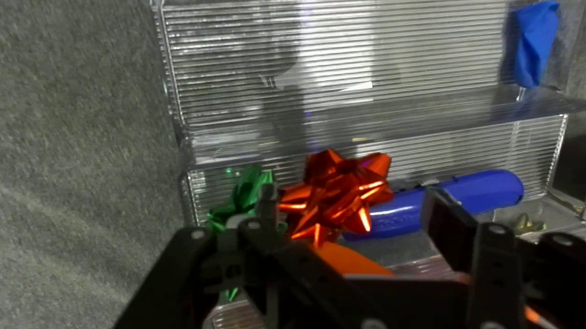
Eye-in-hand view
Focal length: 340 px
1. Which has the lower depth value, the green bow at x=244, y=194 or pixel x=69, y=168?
the green bow at x=244, y=194
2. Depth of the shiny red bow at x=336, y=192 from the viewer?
around 15.8 cm
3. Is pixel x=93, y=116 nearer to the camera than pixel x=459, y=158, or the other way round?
pixel x=93, y=116
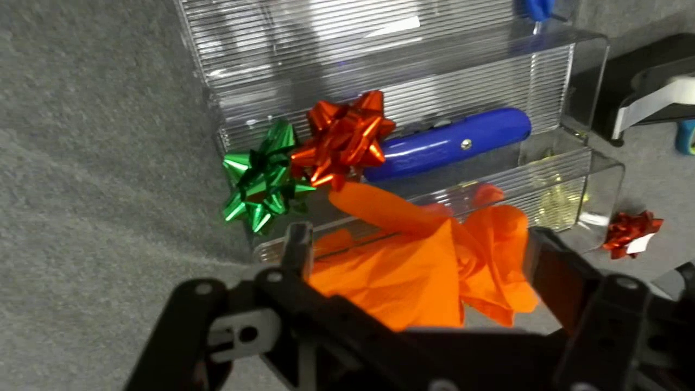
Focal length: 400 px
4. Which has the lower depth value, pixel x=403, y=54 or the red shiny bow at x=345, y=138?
the red shiny bow at x=345, y=138
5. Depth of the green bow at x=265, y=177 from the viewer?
around 21.2 cm
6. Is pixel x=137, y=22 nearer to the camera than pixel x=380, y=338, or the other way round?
pixel x=380, y=338
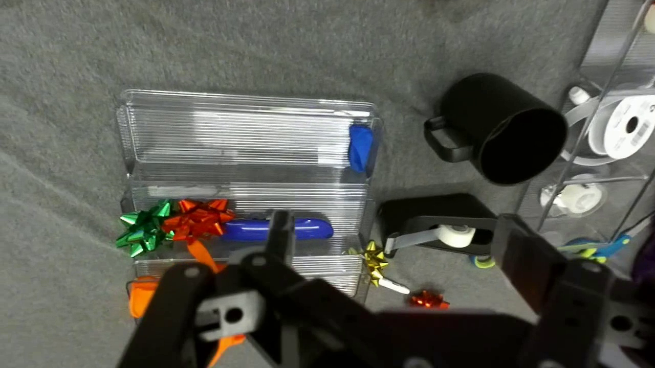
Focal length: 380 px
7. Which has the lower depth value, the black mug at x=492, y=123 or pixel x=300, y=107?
the black mug at x=492, y=123
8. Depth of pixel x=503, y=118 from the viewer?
around 32.5 cm
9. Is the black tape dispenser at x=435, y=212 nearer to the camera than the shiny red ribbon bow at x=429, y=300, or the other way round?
the black tape dispenser
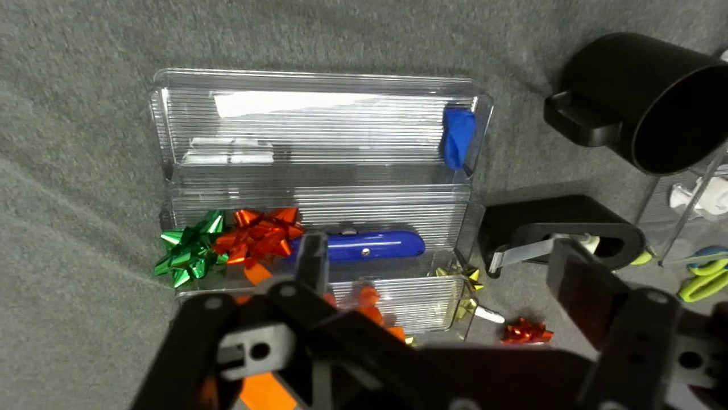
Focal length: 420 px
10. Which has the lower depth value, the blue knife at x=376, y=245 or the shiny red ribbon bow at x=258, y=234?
the shiny red ribbon bow
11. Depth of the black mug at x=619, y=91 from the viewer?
around 30.0 cm
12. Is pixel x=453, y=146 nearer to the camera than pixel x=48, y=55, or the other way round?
pixel x=48, y=55
